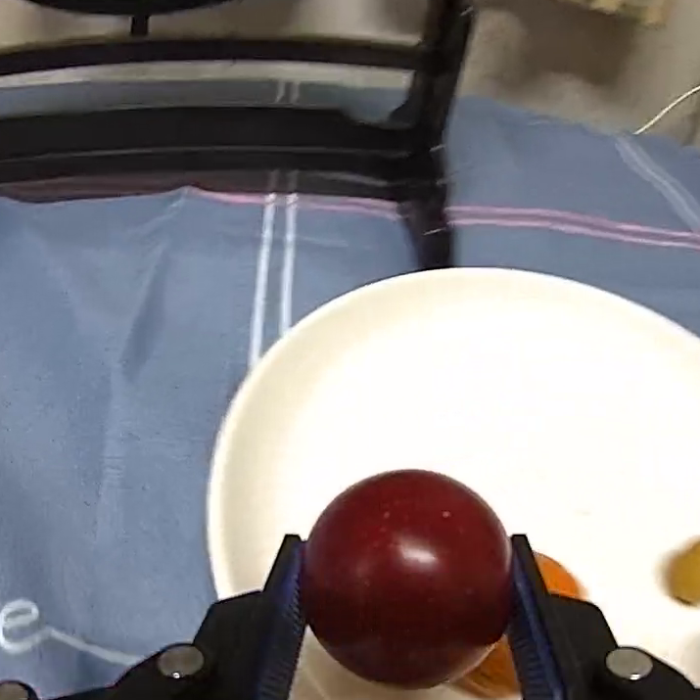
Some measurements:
The vertical direction in the picture that takes the white oval plate near (611, 434) to the red fruit near (404, 584) is down.
Compared with the white oval plate near (611, 434), the red fruit near (404, 584) sits to the left in the photo.
the depth move for the red fruit near (404, 584) to reach the white oval plate near (611, 434), relative to the camera, is farther
